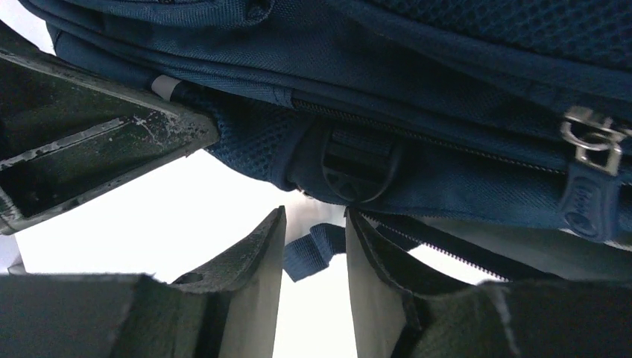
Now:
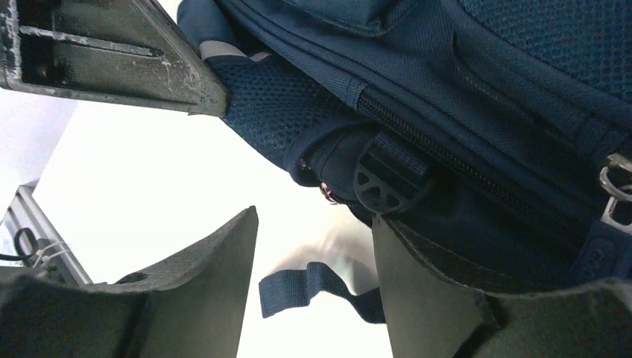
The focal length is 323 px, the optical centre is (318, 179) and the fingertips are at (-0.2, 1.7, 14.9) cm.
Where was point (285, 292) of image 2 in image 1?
[303, 261]
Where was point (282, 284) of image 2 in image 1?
[296, 255]
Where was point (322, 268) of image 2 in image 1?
[324, 230]
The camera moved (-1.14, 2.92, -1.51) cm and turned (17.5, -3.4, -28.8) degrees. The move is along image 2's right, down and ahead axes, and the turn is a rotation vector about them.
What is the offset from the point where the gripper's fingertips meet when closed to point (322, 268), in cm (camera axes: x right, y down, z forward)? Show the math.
In image 1: (324, 230)
Lens distortion: small
Without the rotation = (324, 230) rotated by (-17.5, 3.4, 28.8) degrees = (290, 336)
Disparity in y = 336 - 268 = 68 px
Pixels from centre = 336 - 179 = 157 px
Depth = (focal length * move down - pixels from centre * move ahead) / disparity = (323 * 2.92 - 157 * (-1.51)) / 68 = (943.16 - (-237.07)) / 68 = 1180.23 / 68 = 17.4 cm
Right of the camera = (x - centre x) * depth / focal length = (322 - 318) * 17.4 / 323 = 0.2 cm
Down from the camera = (y - centre y) * depth / focal length = (268 - 179) * 17.4 / 323 = 4.8 cm
Offset = (right, down, depth) - fingertips = (0.2, 4.8, 17.4) - (-0.2, 1.7, 14.9) = (0.4, 3.1, 2.5) cm
Between the fingers? no
